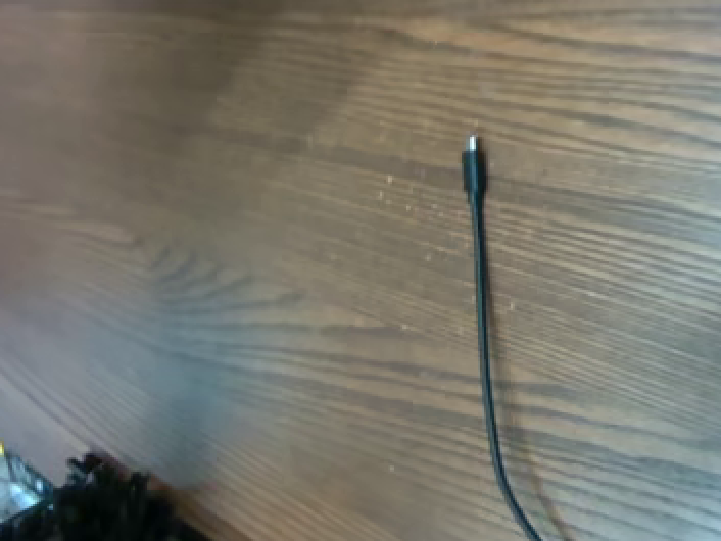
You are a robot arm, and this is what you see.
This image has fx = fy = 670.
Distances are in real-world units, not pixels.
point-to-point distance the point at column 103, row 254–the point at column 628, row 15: 0.452 m.
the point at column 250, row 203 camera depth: 0.443 m.
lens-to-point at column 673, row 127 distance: 0.256 m.
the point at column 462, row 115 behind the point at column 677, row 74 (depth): 0.074 m.
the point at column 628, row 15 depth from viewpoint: 0.265 m.
